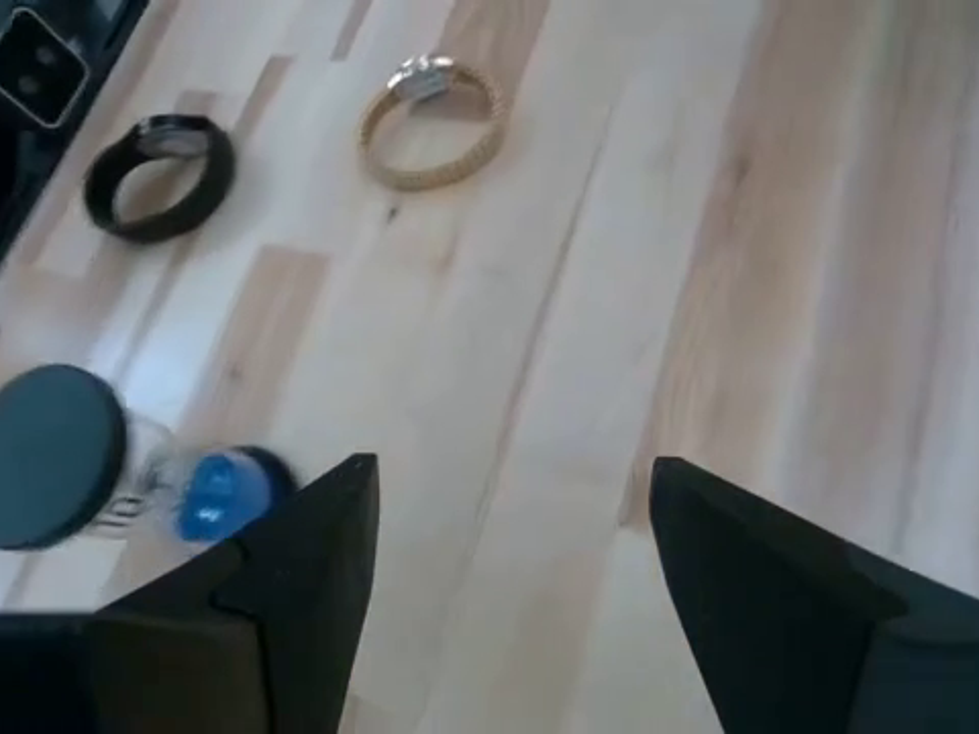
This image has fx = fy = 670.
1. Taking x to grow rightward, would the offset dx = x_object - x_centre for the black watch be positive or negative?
negative
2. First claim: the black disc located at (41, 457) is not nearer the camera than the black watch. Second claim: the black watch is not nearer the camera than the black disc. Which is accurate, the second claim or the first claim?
the second claim
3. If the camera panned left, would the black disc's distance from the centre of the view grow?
no
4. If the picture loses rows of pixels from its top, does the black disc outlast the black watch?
yes
